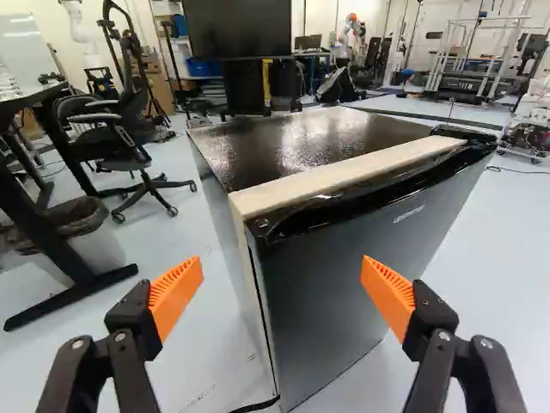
which is nearer, the black chair at pixel (116, 142) or the pale strip at pixel (335, 178)
Reply in plain English.
Answer: Going with the pale strip.
Find the depth of the door at pixel (352, 267). Roughly is fine. Reply in plain English.
Answer: Maybe 301mm.
What's the front-to-back distance from pixel (390, 392) to the large dark screen at pixel (238, 30), relative to the camera? Roughly is fine. Reply in plain English.
Answer: 2130mm behind.
Which has the larger depth value, pixel (165, 149) or pixel (326, 133)? Reply in plain English.
Answer: The more distant is pixel (165, 149).
Let me know the depth of pixel (167, 13). Roughly is fine. Reply in plain English.
Answer: That's 2556mm.
Is pixel (296, 206) more distant from the camera than 440mm? Reply YES or NO.
Answer: NO.
What distance separates pixel (279, 91) from the camera? Roughly is fine. Reply in plain English.
Answer: It's about 4047mm away.
